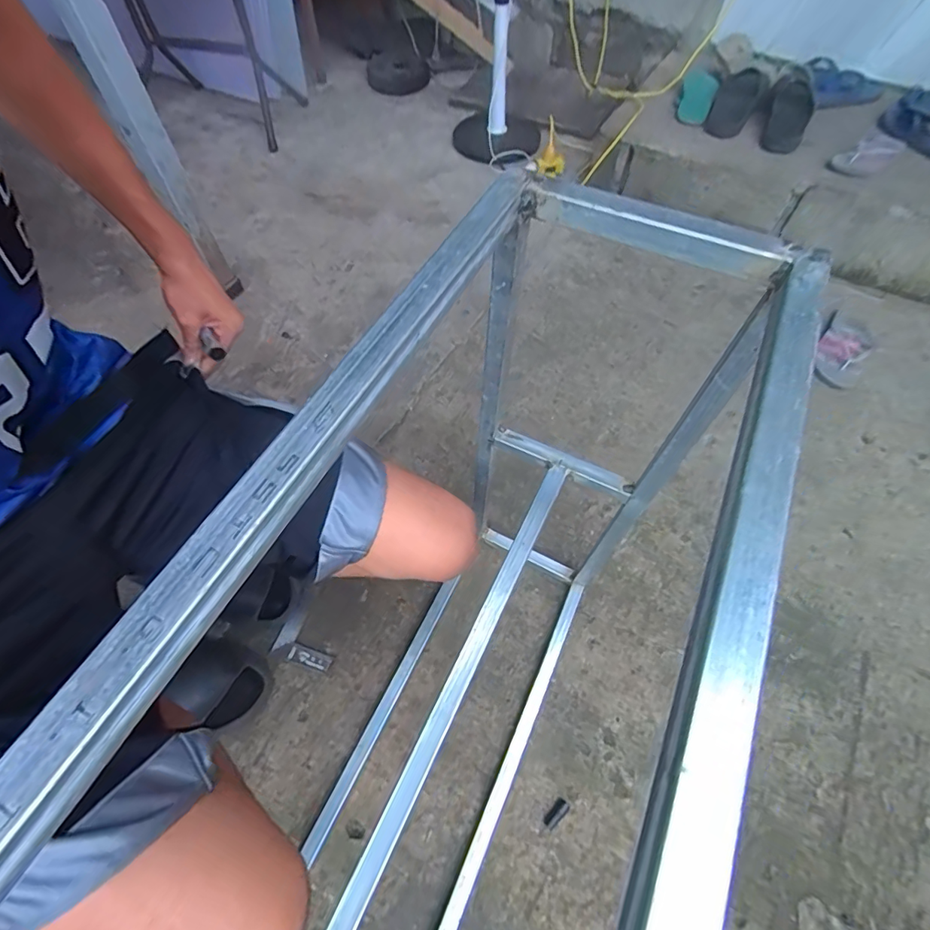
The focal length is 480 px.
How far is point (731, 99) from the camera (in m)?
1.224
